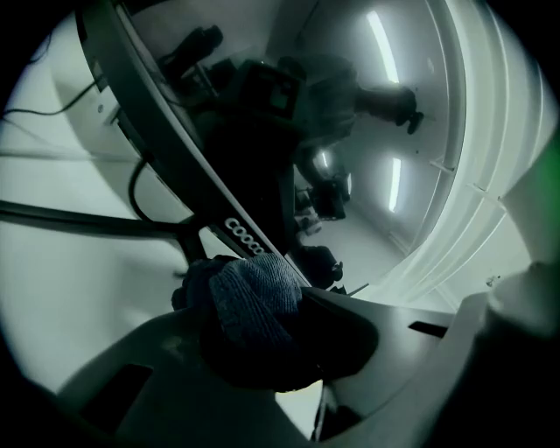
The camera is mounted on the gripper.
distance camera the surface at column 383, row 289
Report lengths in cm. -> roughly 210 cm
